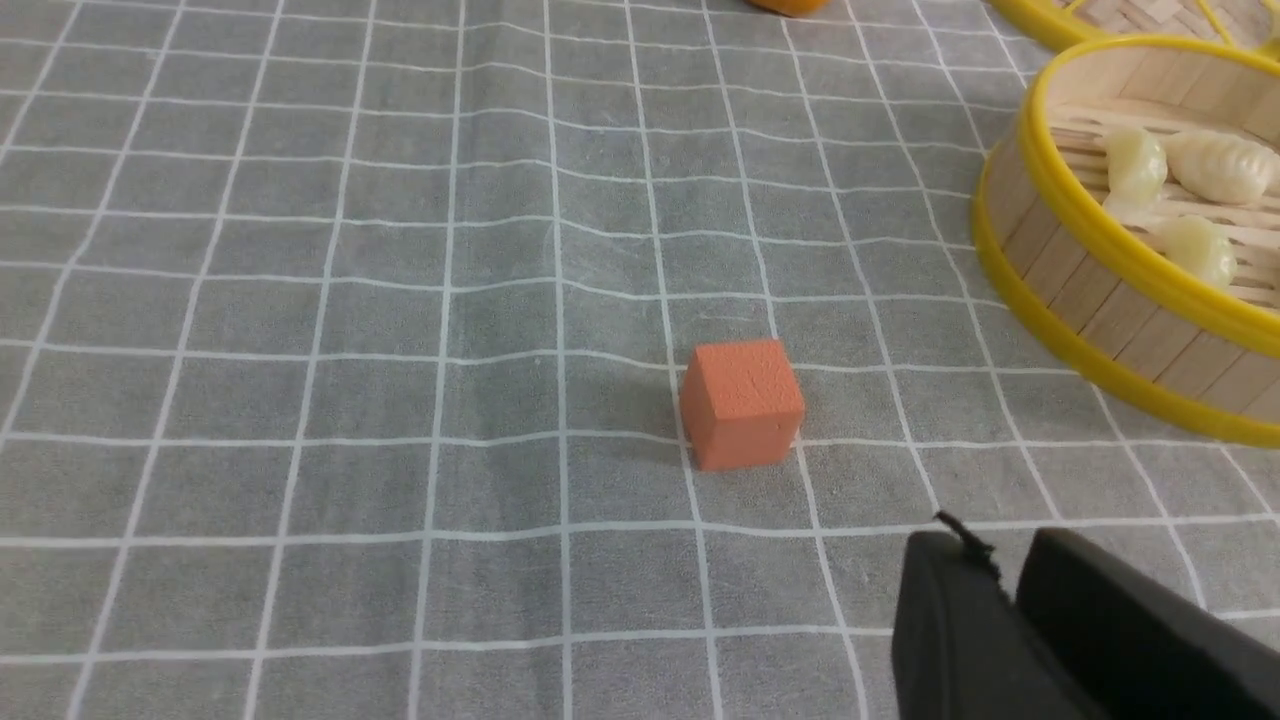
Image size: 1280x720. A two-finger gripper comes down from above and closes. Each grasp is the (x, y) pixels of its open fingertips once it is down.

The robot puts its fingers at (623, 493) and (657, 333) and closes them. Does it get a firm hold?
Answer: No

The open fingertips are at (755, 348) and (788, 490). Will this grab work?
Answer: Yes

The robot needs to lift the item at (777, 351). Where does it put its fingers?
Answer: [[632, 425], [831, 410]]

